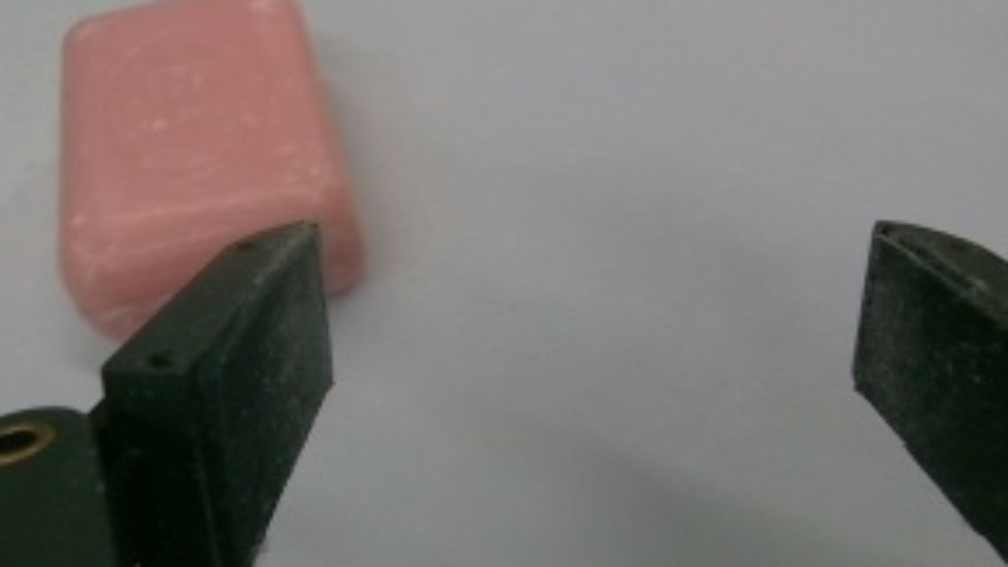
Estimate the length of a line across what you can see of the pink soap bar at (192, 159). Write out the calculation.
True size ≈ 5.0 cm
Edges: (60, 188), (334, 129)
Size in pixels = √((334 − 60)² + (188 − 129)²) = 280 px
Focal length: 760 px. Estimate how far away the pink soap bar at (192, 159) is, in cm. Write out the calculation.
Depth = focal length × true size / size in pixels = 760 × 5.0 / 280 = 13.6 cm
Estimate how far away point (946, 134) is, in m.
0.182
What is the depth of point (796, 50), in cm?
20.0
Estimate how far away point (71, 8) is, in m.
0.213
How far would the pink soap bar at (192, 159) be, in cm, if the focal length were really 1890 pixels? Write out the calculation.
Depth = focal length × true size / size in pixels = 1890 × 5.0 / 280 = 33.8 cm
